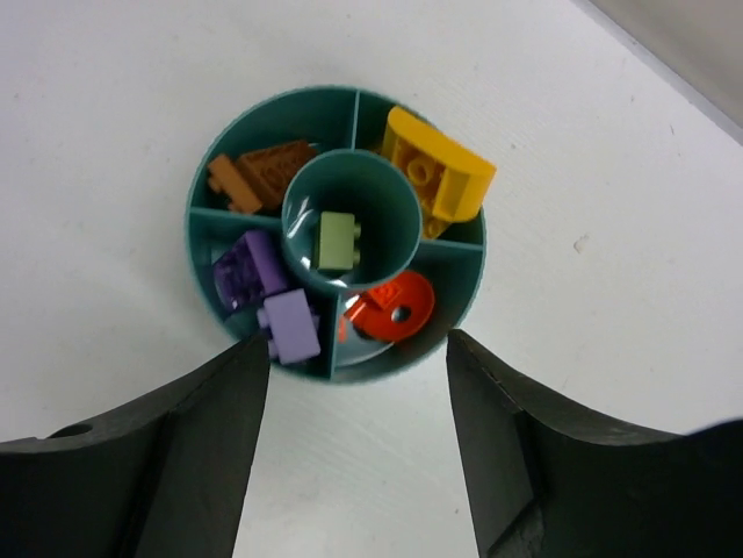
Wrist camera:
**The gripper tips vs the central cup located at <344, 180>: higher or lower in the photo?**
The gripper tips are lower in the photo.

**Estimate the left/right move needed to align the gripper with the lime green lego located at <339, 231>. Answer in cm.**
1.3 centimeters to the left, more or less.

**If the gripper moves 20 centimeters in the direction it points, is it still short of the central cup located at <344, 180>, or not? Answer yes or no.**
No.

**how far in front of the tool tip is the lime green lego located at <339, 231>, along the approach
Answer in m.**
0.106 meters more.

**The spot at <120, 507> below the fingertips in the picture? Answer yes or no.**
Yes.

